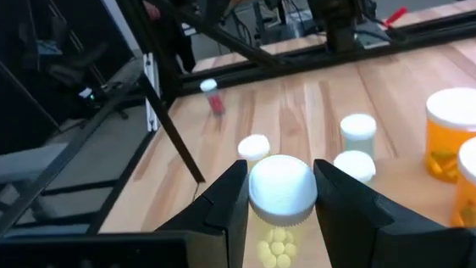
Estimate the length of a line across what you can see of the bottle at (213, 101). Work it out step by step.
Real span ≈ 6.6 cm
Edge pixels: (206, 79), (218, 116)
Span in the image = √((218 − 206)² + (116 − 79)²) = 39 px
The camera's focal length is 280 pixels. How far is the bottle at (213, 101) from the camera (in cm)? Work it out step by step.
Distance from the camera = focal length × real span / span in the image = 280 × 6.6 / 39 = 47.4 cm
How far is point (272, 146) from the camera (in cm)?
38.9
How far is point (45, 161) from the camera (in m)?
0.656
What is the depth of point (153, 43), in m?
0.525
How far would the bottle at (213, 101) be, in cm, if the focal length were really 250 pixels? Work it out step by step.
Distance from the camera = focal length × real span / span in the image = 250 × 6.6 / 39 = 42.3 cm
